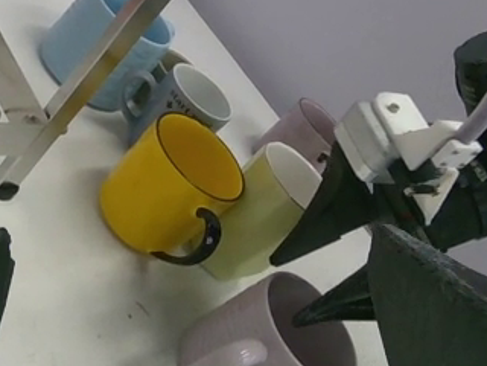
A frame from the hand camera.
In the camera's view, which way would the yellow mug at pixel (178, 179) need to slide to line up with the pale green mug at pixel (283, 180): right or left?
right
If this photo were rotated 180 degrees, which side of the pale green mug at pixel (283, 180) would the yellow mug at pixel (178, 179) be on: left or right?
right
